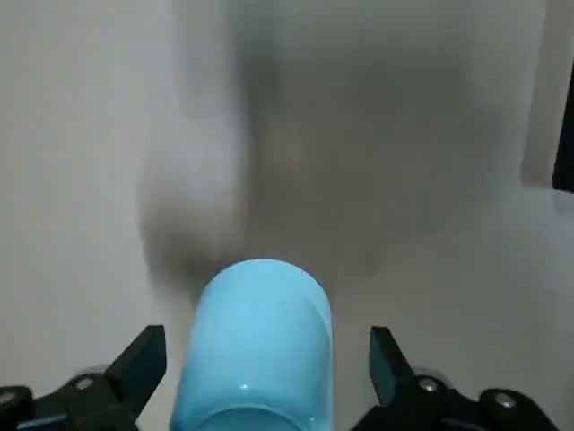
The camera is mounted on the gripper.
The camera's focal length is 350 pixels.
Camera-to-light blue cup at column 255, row 346 range?
(a) 5.8 cm (b) 12.5 cm (c) 27.2 cm
b
does pixel column 442, row 99 exceed 10 cm in distance from the camera
(a) No (b) Yes
b
How far is pixel column 29, row 356 from me, looking through this camera?
(a) 19.3 cm (b) 27.5 cm
a
In this photo, does pixel column 61, row 261 lie less than 13 cm from the point the shot was taken from?
(a) No (b) Yes
a
Estimate depth: pixel column 258, row 162.
(a) 25.5 cm (b) 38.6 cm (c) 16.8 cm
c
